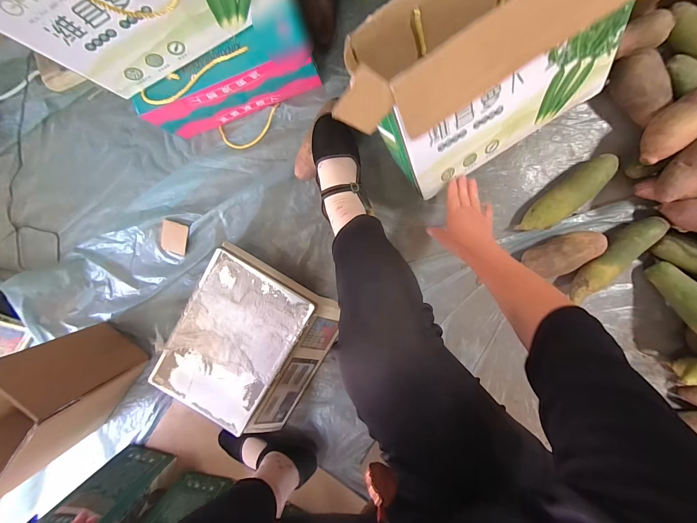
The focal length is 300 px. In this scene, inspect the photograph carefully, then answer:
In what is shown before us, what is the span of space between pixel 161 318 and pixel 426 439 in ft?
2.21

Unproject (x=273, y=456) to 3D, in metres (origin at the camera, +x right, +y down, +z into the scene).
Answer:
(-0.161, 0.416, 0.646)

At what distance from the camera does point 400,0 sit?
42.7 centimetres

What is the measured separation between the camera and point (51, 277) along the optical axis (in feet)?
2.48

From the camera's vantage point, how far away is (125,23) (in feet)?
1.42

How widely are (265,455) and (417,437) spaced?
500 millimetres

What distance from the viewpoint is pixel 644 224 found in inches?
22.56

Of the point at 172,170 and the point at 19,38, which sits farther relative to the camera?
the point at 172,170

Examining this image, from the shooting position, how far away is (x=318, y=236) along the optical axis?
68.7 centimetres

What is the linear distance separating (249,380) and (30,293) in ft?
1.95

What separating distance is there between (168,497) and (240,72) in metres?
0.92

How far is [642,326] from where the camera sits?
2.120ft

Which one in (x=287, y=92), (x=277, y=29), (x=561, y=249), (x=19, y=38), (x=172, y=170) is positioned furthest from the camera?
(x=172, y=170)

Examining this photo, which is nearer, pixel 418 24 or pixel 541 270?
pixel 418 24

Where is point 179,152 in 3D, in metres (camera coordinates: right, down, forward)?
(-0.392, -0.254, 0.703)

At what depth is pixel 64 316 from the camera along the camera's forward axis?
0.79 meters

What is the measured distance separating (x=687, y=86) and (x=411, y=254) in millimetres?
570

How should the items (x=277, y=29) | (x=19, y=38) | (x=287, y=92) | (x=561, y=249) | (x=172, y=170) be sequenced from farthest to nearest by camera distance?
1. (x=172, y=170)
2. (x=287, y=92)
3. (x=561, y=249)
4. (x=277, y=29)
5. (x=19, y=38)

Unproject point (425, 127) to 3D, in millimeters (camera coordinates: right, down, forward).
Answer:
(112, -196, 442)

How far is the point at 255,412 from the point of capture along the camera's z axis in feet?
2.12

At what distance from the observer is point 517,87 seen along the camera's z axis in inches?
17.70

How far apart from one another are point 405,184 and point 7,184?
1.00 m

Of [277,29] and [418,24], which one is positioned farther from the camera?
[277,29]
